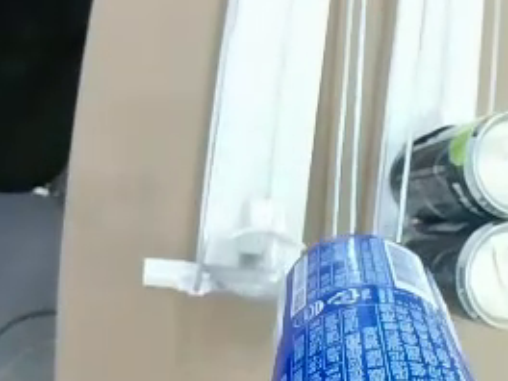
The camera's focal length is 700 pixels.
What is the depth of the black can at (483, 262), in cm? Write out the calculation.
True span ≈ 4.8 cm
Opposite edges: (482, 227), (487, 323)
Span in the image = sqrt((487 - 482)^2 + (323 - 227)^2) = 96 px
Distance = focal length * true span / span in the image = 700 * 4.8 / 96 = 35.0 cm
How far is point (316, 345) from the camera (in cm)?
14.2
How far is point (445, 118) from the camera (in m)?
0.488
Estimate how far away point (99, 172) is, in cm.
43.3
